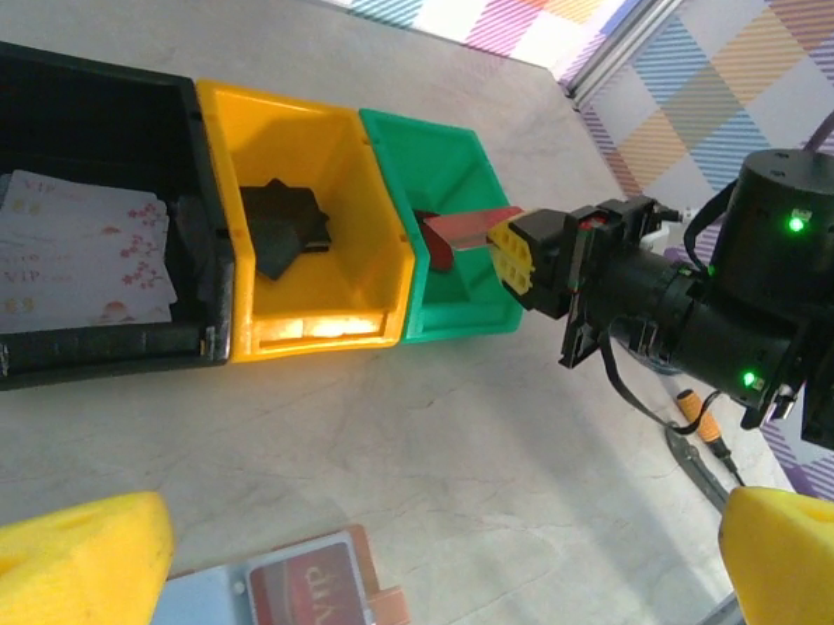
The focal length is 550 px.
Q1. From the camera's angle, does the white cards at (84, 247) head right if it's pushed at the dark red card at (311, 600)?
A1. Yes

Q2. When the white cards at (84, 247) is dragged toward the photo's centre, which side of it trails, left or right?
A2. Left

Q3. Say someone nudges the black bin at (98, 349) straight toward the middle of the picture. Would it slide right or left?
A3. Right

